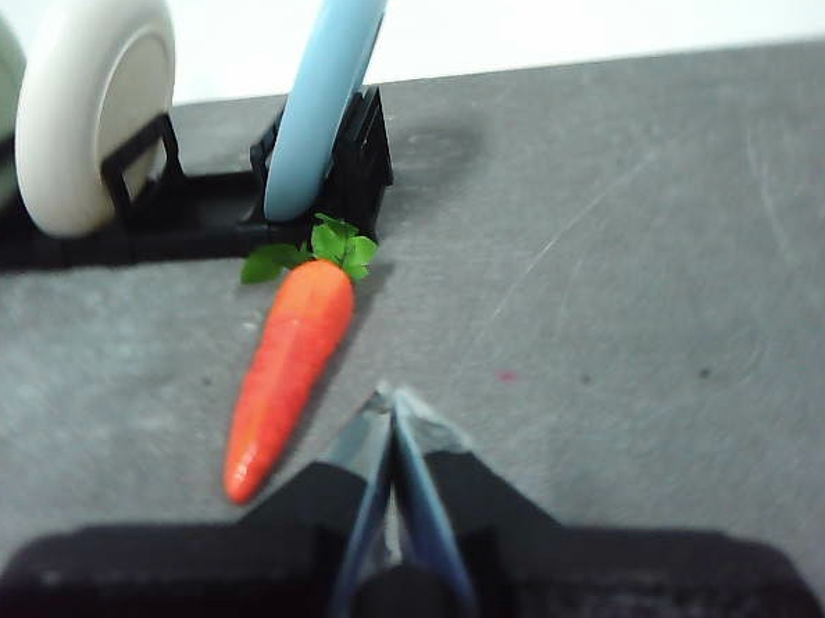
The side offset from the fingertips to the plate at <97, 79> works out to 18 centimetres to the left.
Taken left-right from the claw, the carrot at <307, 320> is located 4 centimetres to the left.
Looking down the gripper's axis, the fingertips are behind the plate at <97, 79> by 28 centimetres.
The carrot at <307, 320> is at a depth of 32 centimetres.
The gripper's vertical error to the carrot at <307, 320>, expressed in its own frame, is 6 centimetres down.
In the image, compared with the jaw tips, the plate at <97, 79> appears higher.
